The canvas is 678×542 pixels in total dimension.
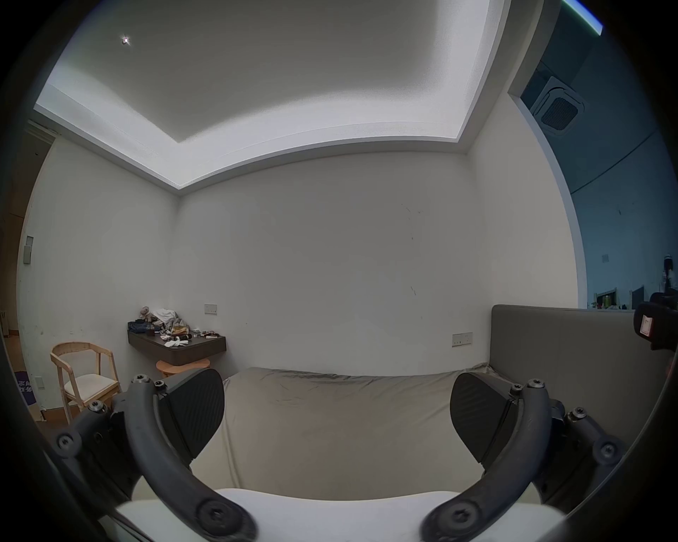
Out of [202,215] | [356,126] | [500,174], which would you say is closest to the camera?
[500,174]

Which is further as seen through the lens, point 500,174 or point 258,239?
point 258,239

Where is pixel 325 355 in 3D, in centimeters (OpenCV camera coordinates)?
(-10.3, 64.1, 145.1)

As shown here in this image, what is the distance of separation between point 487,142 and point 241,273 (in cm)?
232.8

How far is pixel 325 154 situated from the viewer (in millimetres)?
1611

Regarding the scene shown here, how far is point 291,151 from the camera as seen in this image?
62.26 inches

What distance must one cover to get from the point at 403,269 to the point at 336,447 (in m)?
1.204

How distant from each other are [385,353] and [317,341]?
20.43 inches

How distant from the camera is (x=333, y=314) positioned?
4.847ft

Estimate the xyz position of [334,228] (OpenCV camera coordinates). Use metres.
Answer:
(-0.040, -0.344, 1.553)

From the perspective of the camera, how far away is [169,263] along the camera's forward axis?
6.095ft

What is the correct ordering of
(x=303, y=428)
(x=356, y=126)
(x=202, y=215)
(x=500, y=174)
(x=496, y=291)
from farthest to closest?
1. (x=202, y=215)
2. (x=356, y=126)
3. (x=496, y=291)
4. (x=500, y=174)
5. (x=303, y=428)

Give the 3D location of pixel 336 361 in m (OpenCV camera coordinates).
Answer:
(-0.022, 0.680, 1.433)

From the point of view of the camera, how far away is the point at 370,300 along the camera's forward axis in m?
1.445

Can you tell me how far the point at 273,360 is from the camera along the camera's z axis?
151.7cm

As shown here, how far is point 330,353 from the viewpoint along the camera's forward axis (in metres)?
1.448

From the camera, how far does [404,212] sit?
4.844 ft

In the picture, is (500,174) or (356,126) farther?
(356,126)

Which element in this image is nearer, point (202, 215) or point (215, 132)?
point (215, 132)

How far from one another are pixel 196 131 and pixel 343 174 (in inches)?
63.37

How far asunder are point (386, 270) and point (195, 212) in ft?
7.015

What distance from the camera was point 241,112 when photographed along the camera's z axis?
1.288 m

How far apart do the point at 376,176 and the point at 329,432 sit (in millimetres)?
1778
